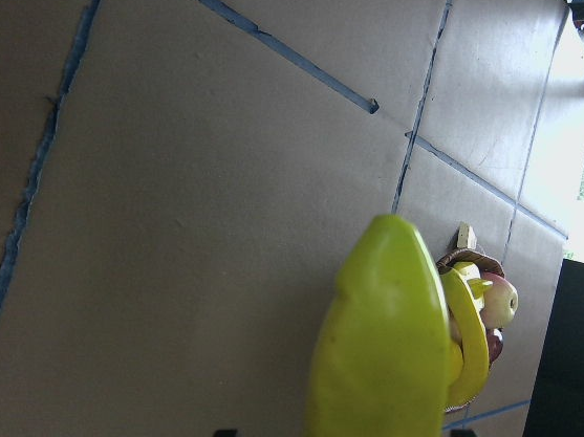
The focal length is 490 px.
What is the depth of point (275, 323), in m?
0.463
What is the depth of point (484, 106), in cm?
73.3
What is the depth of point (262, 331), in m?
0.452
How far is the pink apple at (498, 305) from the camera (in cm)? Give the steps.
Actual size ≈ 7.4 cm
Edges: (498, 327), (499, 276)
Size in pixels = √((499 − 498)² + (327 − 276)²) = 51 px
Depth = focal length × actual size / size in pixels = 490 × 7.4 / 51 = 71.1 cm
